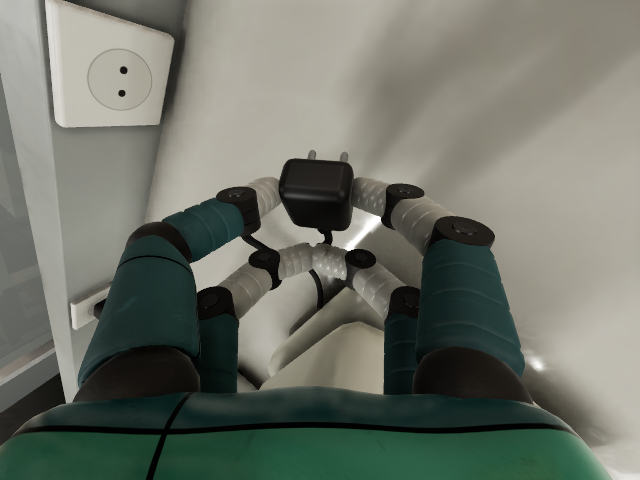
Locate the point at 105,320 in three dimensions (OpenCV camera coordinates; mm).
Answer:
(-43, 16, 49)

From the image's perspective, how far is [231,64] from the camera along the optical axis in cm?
21.6

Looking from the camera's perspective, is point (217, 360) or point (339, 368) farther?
point (339, 368)

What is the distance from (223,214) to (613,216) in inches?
9.52

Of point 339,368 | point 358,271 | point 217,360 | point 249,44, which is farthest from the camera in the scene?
point 249,44

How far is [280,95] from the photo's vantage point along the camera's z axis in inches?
8.33

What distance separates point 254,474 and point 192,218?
0.076 metres

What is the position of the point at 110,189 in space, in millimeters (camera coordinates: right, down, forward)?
(-236, -57, 275)

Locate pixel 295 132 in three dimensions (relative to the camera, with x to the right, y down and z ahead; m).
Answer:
(-0.022, -0.097, 0.220)

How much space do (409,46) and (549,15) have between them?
0.074m

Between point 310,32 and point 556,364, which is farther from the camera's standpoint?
point 556,364

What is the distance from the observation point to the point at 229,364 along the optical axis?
0.082 metres

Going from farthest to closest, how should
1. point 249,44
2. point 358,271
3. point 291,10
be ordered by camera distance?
point 249,44
point 291,10
point 358,271

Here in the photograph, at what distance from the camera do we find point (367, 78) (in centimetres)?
18.2

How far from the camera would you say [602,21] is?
5.16 inches

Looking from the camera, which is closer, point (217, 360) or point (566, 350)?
point (217, 360)

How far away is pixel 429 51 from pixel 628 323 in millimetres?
248

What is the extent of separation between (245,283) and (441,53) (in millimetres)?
189

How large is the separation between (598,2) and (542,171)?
0.286 ft

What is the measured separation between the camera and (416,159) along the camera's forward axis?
192mm

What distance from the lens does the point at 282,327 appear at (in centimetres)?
34.6

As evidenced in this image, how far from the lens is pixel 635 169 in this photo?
0.149 metres

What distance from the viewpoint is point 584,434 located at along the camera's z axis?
23.7 centimetres
